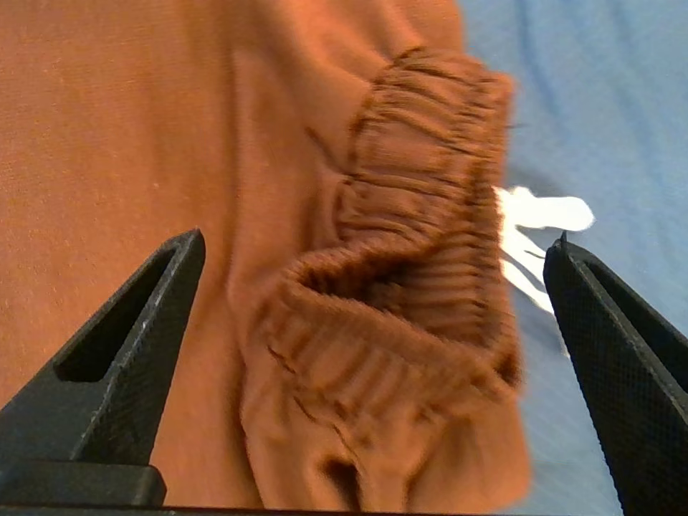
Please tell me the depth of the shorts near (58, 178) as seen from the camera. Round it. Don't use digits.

Eighteen centimetres

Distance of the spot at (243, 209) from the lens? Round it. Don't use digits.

Nineteen centimetres

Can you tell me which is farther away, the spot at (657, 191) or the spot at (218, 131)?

The spot at (657, 191)

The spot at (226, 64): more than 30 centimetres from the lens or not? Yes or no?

No

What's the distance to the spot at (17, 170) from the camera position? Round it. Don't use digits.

Eighteen centimetres

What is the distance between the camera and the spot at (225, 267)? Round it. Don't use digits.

Nineteen centimetres

